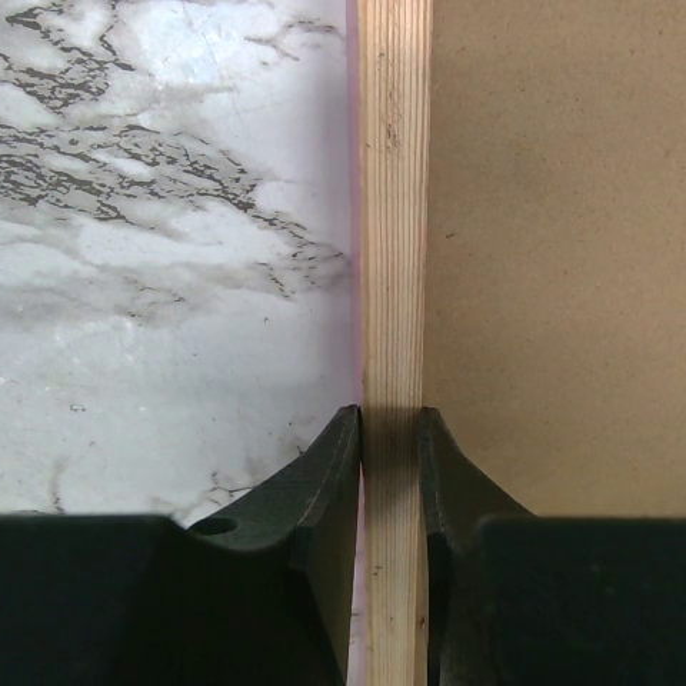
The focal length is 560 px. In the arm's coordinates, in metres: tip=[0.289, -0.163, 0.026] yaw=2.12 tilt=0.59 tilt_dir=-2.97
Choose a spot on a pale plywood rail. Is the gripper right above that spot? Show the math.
Pale plywood rail: pixel (393, 27)
Going straight down, the gripper lands at: (391, 421)
Gap right in the picture ≈ 0.000 m
Gap up in the picture ≈ 0.092 m
Picture right, in the arm's axes = (cos(yaw), sin(yaw)) = (cos(2.12), sin(2.12)) = (-0.522, 0.853)
Picture up, in the arm's axes = (-sin(yaw), cos(yaw)) = (-0.853, -0.522)
Move = gap right × picture right + gap up × picture up = 0.000 × (-0.522, 0.853) + 0.092 × (-0.853, -0.522) = (-0.078, -0.048) m
Target = tip + move = (0.289, -0.163) + (-0.078, -0.048) = (0.211, -0.211) m
Distance to move = √((-0.078)² + (-0.048)²) = 0.092 m
Lined up (within 0.02 m)? 0.092 ≥ 0.02, so no
